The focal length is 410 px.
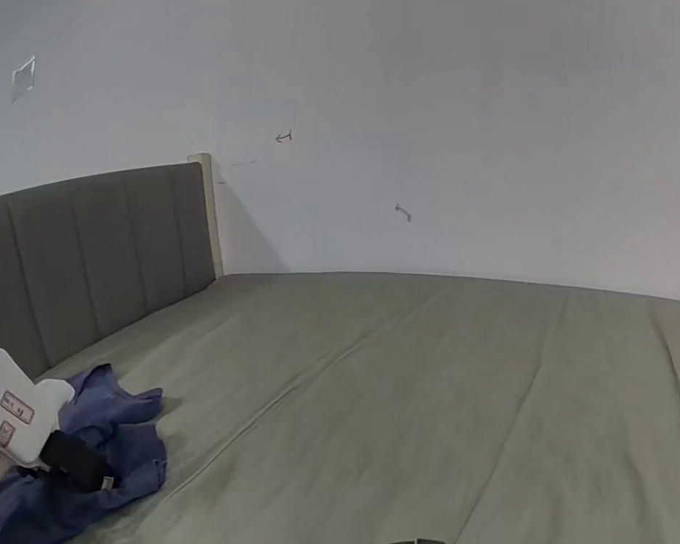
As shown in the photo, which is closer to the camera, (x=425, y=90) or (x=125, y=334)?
(x=125, y=334)

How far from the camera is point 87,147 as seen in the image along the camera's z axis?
144.5 cm

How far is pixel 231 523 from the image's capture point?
29.8 centimetres

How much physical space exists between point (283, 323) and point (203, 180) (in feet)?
2.16

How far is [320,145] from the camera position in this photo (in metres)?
1.12

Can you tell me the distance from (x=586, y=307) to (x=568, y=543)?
0.66 metres

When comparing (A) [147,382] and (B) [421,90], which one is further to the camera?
(B) [421,90]

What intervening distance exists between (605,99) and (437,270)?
63.2 cm

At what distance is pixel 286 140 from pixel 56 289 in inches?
27.84

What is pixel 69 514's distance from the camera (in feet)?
0.95

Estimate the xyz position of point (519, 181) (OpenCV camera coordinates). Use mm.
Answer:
(432, -243, 959)

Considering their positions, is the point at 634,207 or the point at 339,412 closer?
the point at 339,412

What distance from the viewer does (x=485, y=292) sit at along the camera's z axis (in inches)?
35.28

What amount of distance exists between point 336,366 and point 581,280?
73.9 cm

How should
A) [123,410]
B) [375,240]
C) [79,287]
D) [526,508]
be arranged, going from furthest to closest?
[375,240]
[79,287]
[123,410]
[526,508]

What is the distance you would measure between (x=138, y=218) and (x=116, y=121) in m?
0.68

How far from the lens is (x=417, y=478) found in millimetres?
333

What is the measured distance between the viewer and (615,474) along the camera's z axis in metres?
0.29

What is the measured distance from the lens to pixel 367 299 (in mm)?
895

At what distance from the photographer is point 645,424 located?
14.19 inches

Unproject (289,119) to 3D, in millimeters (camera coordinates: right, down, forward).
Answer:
(-152, -435, 1138)

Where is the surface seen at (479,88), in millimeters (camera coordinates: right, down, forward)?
(322, -474, 941)

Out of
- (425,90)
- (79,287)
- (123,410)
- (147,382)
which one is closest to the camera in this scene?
(123,410)
